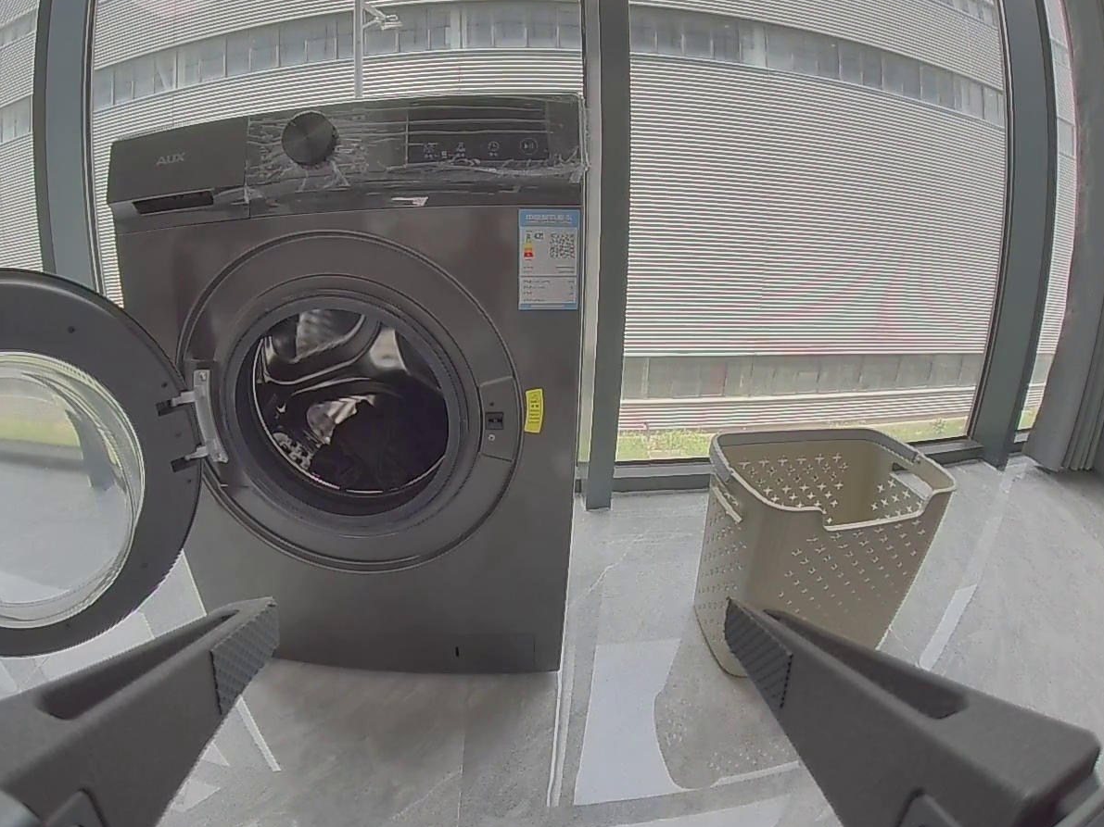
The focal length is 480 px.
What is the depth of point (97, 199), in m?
1.129
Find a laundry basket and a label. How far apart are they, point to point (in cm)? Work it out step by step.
Laundry basket: pixel (818, 528), depth ≈ 54.7 cm
Label: pixel (546, 231), depth ≈ 50.2 cm
Gap across the image ≈ 52.3 cm
Depth gap = 54.7 - 50.2 = 4.5 cm
Total distance = √(gap across the image² + depth gap²) = √(52.3² + 4.5²) = 52.5 cm
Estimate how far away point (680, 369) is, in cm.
121.4
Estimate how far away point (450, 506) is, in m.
0.603
